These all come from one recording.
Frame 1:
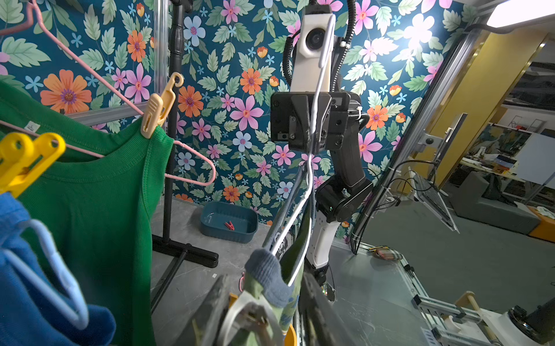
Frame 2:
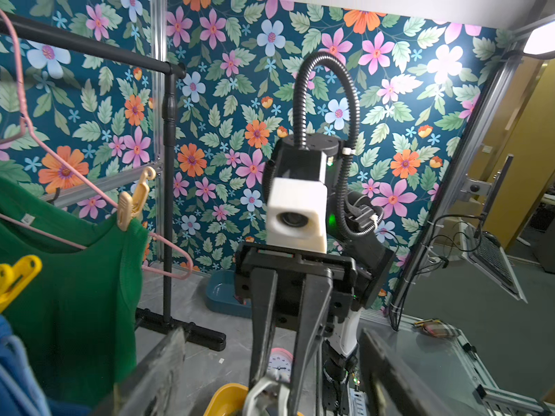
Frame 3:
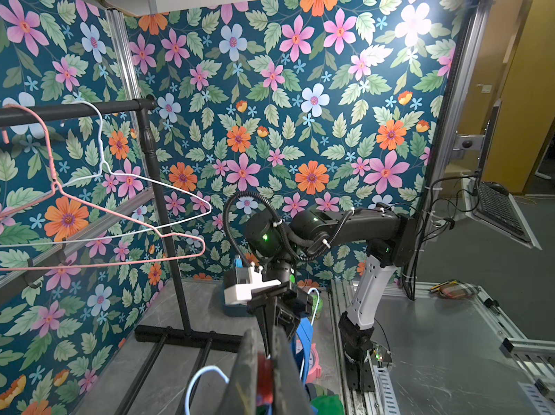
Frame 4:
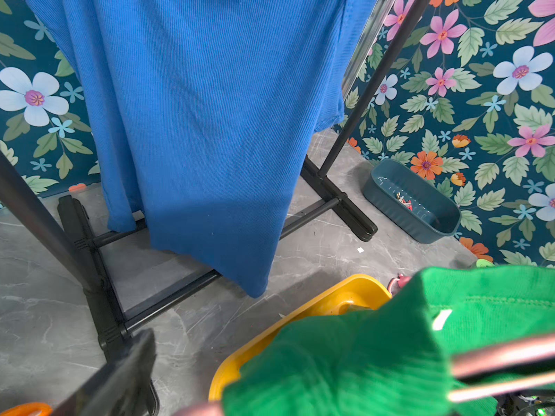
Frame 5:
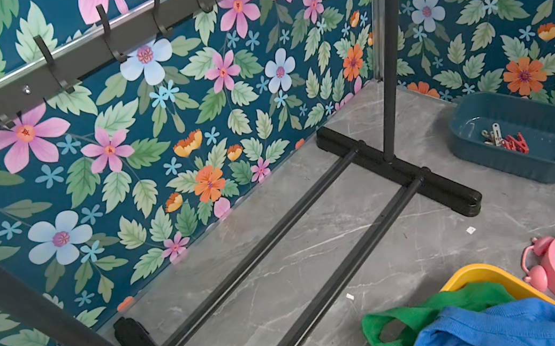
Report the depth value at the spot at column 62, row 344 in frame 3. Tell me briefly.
About 598 mm from the camera.
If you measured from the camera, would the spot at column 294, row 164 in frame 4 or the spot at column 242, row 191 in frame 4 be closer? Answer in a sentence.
The spot at column 294, row 164 in frame 4 sits closer.
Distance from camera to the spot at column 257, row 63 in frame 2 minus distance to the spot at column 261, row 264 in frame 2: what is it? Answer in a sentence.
Depth difference is 569 mm.
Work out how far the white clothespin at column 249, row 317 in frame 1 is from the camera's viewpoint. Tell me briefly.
71 mm from the camera.
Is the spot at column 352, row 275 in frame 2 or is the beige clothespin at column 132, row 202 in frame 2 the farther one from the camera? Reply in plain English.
Looks like the beige clothespin at column 132, row 202 in frame 2.
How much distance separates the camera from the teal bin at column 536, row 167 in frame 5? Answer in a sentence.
It's 638 mm away.
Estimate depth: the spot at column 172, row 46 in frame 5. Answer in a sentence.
It's about 611 mm away.
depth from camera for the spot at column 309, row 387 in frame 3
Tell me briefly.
608 mm, roughly.
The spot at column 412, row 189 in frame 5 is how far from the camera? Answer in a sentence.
It's roughly 681 mm from the lens.
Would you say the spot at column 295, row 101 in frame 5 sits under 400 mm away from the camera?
no
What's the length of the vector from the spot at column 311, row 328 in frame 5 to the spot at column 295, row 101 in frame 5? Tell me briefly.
About 491 mm, straight-line.
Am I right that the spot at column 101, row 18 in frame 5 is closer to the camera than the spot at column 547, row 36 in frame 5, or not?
yes
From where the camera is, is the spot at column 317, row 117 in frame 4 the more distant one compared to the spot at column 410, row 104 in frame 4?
no
